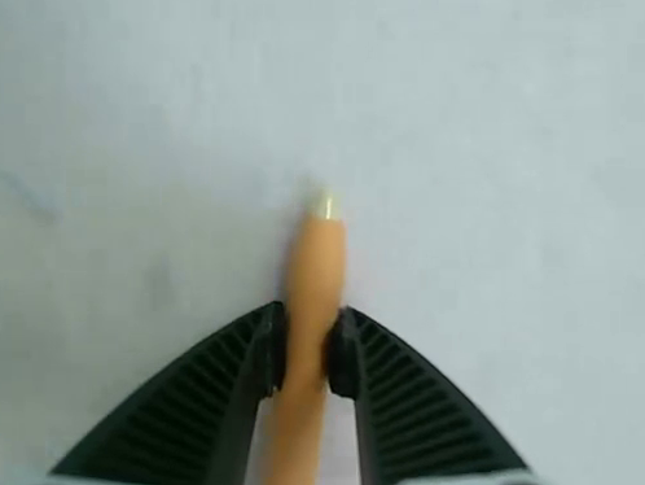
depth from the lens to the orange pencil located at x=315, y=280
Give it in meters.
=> 0.131
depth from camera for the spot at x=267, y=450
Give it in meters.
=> 0.141
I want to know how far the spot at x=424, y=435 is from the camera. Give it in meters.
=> 0.093
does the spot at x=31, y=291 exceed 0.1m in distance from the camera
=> yep
